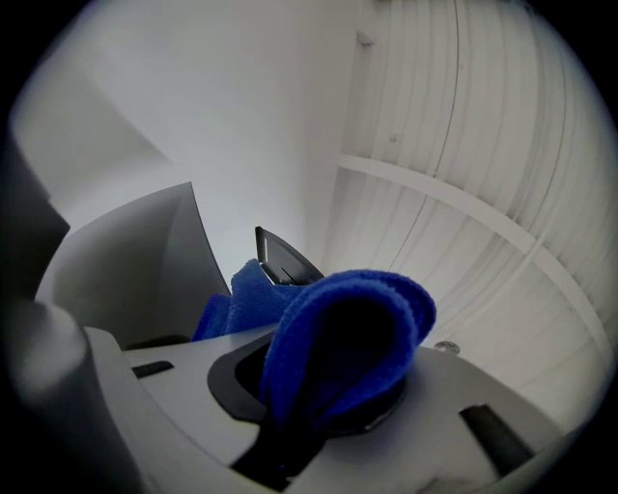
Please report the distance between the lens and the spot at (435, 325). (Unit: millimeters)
Depth: 1062 mm.
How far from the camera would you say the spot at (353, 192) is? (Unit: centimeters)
It's about 133.9 cm away.
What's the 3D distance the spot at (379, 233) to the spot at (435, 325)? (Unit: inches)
Somewhere around 42.8 in.
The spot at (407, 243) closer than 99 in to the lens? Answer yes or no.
yes
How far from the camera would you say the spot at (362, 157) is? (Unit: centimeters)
Depth: 113.7 cm.
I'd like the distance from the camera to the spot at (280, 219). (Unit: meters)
1.067 m from the camera.
